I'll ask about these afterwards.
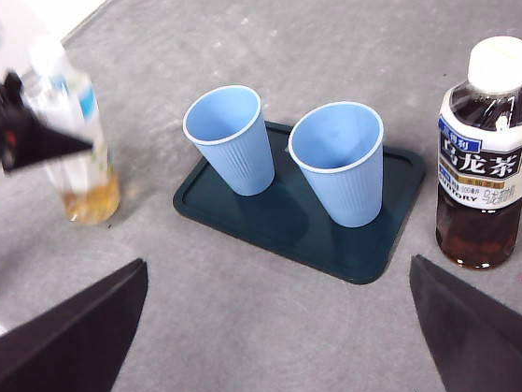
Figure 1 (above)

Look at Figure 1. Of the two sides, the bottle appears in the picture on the right.
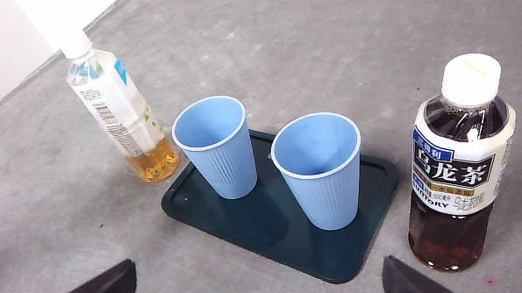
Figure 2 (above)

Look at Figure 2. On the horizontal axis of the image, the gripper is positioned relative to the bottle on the left.
